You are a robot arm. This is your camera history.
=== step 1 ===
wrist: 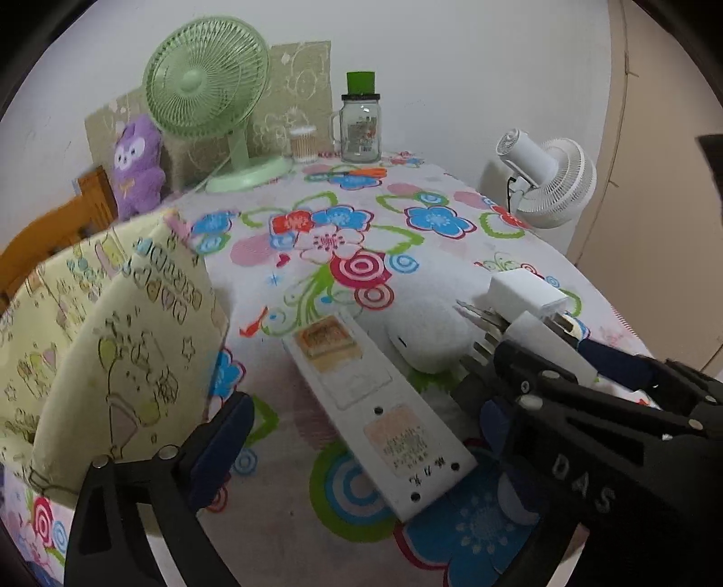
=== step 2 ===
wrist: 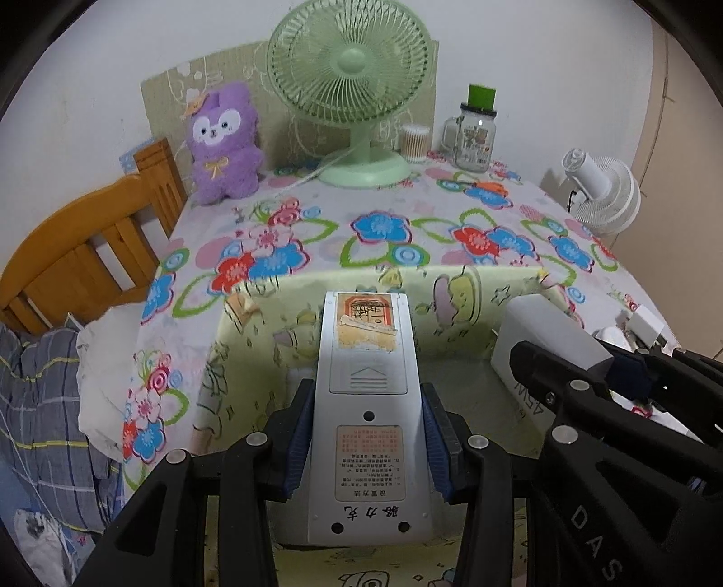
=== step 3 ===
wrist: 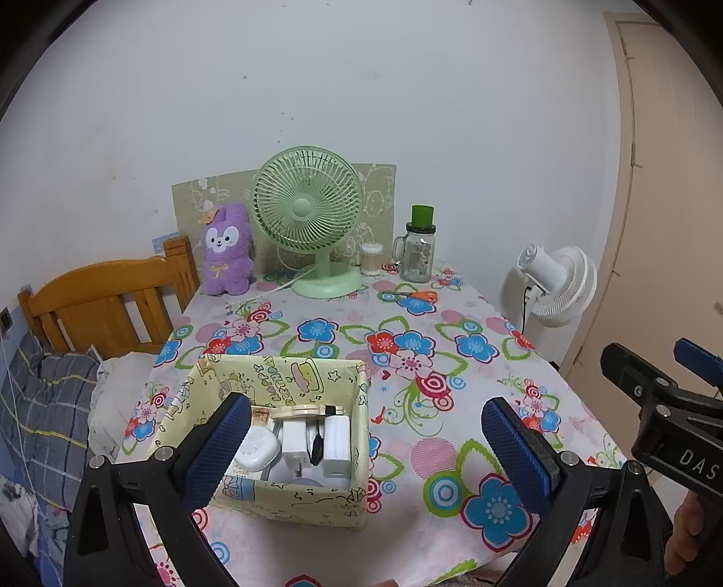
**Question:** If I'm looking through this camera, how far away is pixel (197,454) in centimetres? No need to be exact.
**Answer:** 7

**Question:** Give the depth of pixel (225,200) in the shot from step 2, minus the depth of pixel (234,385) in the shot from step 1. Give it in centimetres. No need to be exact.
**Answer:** 27

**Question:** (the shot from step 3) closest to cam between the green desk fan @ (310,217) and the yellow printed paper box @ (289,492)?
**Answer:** yellow printed paper box

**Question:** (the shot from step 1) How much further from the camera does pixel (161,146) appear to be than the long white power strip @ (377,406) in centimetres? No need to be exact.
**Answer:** 25

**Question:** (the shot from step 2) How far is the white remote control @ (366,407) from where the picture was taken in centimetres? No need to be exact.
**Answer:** 10

